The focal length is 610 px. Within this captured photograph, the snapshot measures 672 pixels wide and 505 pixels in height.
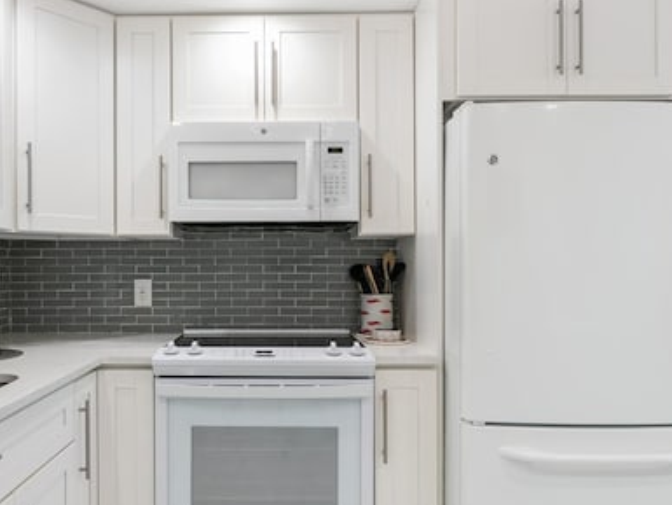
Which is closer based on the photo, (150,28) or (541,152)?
(541,152)

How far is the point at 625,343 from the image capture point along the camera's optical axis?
1.88 meters

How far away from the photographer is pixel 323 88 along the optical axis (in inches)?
95.8

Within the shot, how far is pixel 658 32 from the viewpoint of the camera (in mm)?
2190

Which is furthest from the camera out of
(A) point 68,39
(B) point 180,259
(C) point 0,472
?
(B) point 180,259

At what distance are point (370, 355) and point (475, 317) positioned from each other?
40cm

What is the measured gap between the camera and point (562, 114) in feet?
6.24

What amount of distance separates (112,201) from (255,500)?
127 cm

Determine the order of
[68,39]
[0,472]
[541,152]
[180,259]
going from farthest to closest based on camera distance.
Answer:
[180,259] > [68,39] > [541,152] > [0,472]

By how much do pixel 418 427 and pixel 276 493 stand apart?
0.53m

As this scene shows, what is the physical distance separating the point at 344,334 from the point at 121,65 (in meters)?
1.42

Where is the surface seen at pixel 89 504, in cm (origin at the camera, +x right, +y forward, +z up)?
(-83, 193, -84)

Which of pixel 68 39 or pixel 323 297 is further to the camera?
pixel 323 297

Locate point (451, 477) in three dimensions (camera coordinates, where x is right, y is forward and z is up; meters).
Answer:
(0.38, 2.02, -0.75)

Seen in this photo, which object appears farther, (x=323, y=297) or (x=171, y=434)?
(x=323, y=297)

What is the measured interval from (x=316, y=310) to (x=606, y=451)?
1.26 m

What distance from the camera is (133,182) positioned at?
238 cm

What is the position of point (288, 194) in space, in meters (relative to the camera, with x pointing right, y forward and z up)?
(-0.19, 2.33, 0.22)

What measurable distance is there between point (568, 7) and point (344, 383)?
147 centimetres

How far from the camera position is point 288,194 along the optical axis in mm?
2331

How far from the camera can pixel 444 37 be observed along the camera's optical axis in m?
2.12

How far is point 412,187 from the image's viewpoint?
7.99 ft

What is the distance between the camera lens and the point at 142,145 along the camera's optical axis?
2.38 metres
